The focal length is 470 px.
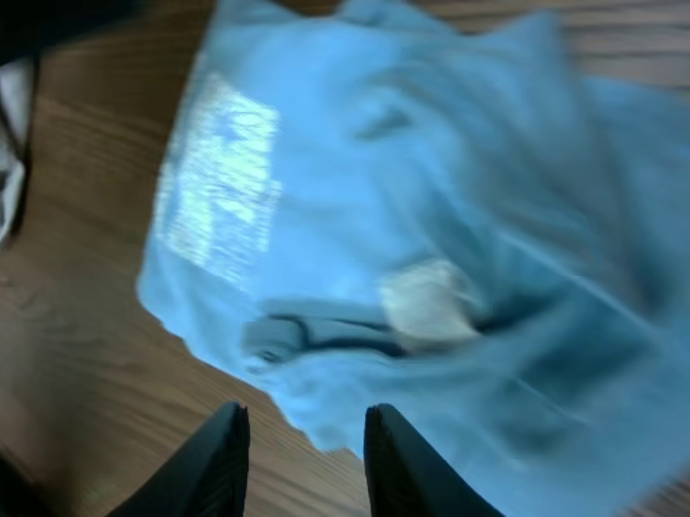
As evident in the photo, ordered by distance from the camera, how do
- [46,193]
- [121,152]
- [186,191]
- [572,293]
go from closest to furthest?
[572,293]
[186,191]
[121,152]
[46,193]

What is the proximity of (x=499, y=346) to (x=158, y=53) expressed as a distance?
241mm

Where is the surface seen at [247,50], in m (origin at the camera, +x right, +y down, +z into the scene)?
(-0.040, -0.086, 0.189)

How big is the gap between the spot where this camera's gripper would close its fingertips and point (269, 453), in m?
0.194

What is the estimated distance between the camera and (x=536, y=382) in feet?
0.575

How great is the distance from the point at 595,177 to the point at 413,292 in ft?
0.245

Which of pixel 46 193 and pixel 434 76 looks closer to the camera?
pixel 434 76

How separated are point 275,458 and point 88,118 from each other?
25.2 centimetres

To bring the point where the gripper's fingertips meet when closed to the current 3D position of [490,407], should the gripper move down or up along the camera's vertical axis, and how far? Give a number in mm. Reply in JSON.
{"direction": "down", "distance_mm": 22}

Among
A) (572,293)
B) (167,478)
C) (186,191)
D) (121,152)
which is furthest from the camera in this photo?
(121,152)

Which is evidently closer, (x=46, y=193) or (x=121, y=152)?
(x=121, y=152)

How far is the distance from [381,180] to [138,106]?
7.19 inches

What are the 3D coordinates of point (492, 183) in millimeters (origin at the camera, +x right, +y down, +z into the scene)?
(51, -26, 167)

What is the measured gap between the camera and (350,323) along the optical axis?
19.8 cm

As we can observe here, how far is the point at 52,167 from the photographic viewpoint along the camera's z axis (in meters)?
0.328

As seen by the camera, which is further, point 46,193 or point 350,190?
point 46,193

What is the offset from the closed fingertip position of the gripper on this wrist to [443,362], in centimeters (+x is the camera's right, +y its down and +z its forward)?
(4.6, 0.5, 8.7)

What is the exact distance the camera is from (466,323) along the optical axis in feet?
0.582

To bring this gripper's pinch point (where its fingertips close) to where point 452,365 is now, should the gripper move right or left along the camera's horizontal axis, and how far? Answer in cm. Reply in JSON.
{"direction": "right", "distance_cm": 4.9}

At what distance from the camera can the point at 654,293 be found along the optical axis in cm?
16.5

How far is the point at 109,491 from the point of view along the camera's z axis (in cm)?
35.4

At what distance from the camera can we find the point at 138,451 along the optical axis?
32.9 cm

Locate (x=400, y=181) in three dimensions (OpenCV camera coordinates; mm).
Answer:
(20, -29, 176)

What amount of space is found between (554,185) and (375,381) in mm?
101

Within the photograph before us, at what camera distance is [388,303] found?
0.188 m

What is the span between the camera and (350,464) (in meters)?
0.243

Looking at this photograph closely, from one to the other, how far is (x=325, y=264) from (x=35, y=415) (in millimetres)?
361
